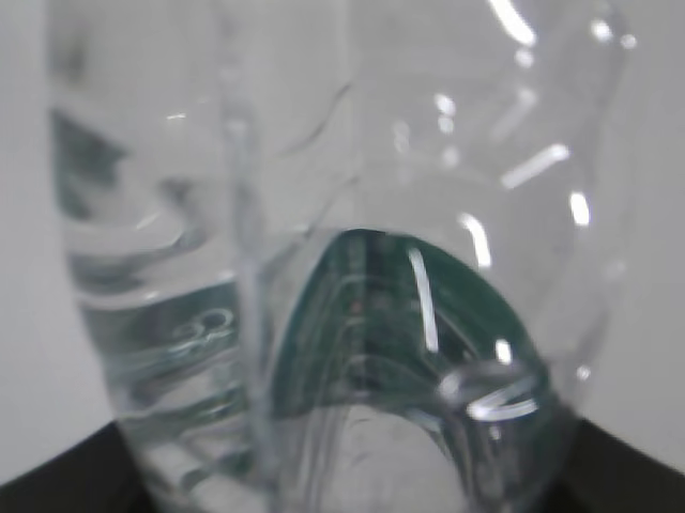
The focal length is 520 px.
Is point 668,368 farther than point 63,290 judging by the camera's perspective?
No

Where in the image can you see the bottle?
[320, 159]

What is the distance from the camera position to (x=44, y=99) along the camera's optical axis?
311mm

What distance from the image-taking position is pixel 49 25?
31.3cm

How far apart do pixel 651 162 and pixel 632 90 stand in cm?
4.3

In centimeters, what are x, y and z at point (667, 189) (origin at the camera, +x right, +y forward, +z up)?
(17.3, 28.4, 2.6)

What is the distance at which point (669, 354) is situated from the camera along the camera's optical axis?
278mm

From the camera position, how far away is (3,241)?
0.283m

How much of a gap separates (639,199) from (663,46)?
0.286 feet

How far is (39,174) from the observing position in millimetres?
309

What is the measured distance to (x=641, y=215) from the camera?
285 mm

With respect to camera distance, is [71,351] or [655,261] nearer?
[655,261]

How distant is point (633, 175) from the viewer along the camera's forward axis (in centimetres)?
29.0

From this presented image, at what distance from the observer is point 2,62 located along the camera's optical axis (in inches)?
10.95

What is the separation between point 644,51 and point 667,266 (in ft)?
0.394

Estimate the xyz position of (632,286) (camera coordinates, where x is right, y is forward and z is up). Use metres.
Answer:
(0.152, 0.280, -0.026)

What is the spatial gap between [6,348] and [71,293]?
0.195 feet

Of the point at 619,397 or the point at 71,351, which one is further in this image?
the point at 71,351
